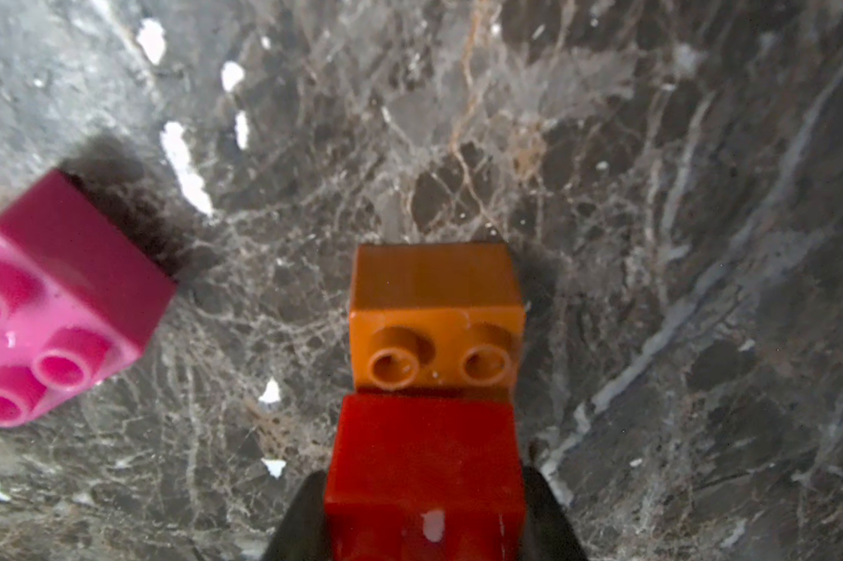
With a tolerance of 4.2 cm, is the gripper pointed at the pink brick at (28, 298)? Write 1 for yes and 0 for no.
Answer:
0
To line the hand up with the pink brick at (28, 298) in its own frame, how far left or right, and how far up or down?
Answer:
Left: 6.5 cm, up: 3.7 cm.
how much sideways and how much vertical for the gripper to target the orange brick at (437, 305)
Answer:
Right: 0.3 cm, up: 3.3 cm.
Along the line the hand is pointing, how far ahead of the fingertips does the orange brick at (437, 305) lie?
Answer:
1.0 cm.
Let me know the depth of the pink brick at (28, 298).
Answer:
8.4 cm.
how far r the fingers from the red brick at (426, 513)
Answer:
1.7 cm.
